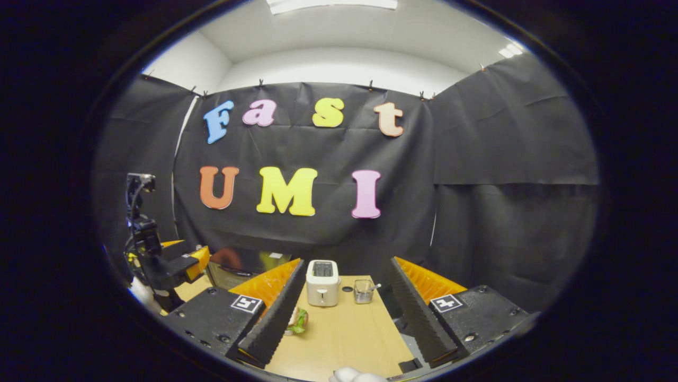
closer to viewer the spot at x=363, y=69 vs the oven at x=243, y=262: oven at x=243, y=262
viewer distance to the toaster at x=322, y=283 (metres): 0.543
farther from camera (the spot at x=319, y=75 vs the spot at x=378, y=314): spot at x=319, y=75
